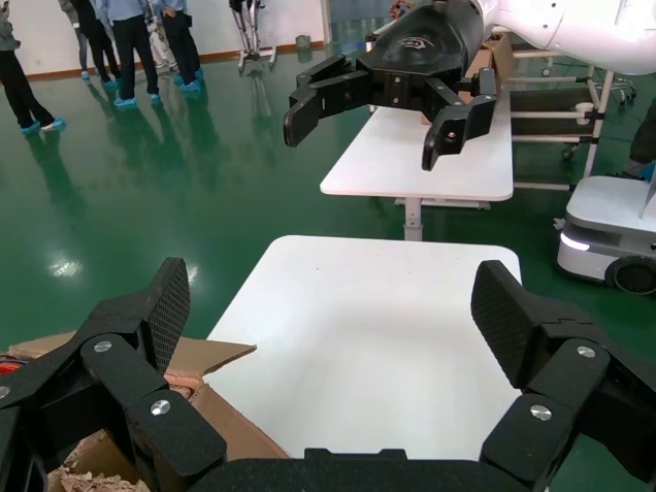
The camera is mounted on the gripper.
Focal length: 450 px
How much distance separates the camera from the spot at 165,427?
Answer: approx. 3.1 in
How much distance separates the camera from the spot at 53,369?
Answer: approx. 3.8 in
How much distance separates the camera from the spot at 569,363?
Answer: approx. 4.0 in
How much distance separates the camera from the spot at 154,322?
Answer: approx. 4.7 in
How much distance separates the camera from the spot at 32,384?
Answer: approx. 3.6 in
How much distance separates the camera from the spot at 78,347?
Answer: approx. 4.1 in
